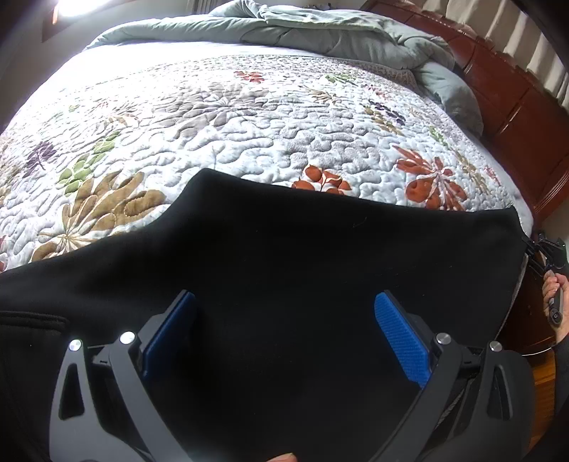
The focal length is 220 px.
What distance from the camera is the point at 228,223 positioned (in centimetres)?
12.5

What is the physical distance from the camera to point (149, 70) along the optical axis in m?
0.335

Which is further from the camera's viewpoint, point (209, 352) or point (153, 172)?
point (153, 172)

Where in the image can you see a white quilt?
(249,117)

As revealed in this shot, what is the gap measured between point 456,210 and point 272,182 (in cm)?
25.3

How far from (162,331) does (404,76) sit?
0.931m

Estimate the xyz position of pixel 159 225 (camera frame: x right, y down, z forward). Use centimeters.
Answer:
(-7.5, -0.5, 11.4)

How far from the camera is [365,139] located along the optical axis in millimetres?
255

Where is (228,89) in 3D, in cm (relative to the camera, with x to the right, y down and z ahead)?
(-8.7, -21.7, 27.0)

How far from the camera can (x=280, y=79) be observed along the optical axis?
0.337m

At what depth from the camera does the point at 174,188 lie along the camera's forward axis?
6.08 inches

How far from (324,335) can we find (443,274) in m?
0.138

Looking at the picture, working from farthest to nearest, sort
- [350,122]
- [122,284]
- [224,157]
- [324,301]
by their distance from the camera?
[350,122]
[224,157]
[324,301]
[122,284]

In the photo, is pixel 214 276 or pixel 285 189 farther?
pixel 285 189

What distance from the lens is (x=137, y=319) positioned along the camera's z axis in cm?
9.1

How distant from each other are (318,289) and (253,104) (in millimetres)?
244

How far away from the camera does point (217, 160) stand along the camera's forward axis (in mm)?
180

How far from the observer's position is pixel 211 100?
0.239 meters
